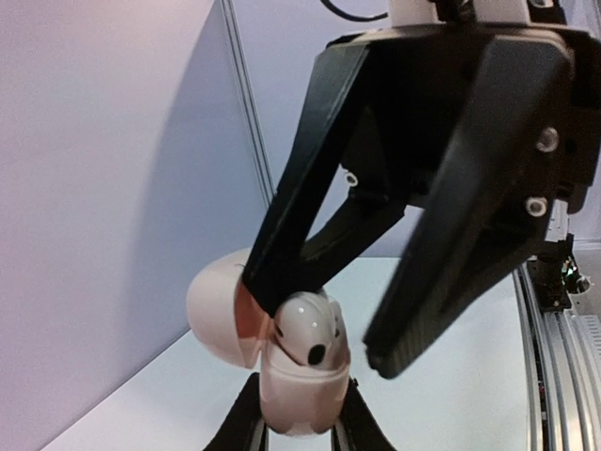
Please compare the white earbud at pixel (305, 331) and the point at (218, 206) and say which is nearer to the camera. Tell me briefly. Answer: It's the white earbud at pixel (305, 331).
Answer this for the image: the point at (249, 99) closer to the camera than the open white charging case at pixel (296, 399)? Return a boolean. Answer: false
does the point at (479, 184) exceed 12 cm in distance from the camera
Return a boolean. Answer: false
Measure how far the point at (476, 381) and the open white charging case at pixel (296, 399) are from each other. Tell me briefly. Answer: Around 46.8 cm, point to point.
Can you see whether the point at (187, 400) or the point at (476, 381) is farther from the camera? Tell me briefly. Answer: The farther one is the point at (187, 400).
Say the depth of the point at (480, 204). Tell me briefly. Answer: Depth: 5.0 cm.
